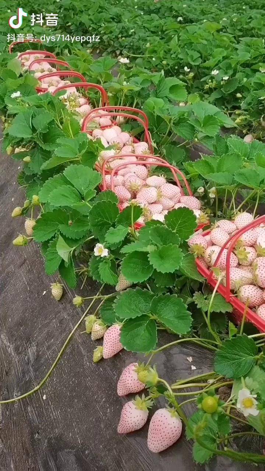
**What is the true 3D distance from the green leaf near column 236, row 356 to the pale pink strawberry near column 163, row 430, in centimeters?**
Looks like 12.4 cm.

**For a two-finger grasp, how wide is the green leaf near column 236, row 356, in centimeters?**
5.7 cm

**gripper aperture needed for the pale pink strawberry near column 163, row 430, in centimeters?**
Somewhere near 3.9 cm.

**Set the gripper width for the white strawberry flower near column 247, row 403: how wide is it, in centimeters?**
2.9 cm wide.

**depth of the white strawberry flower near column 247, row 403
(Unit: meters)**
Looks like 0.661 m.

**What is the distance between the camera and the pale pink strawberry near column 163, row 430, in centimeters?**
The depth is 74.4 cm.

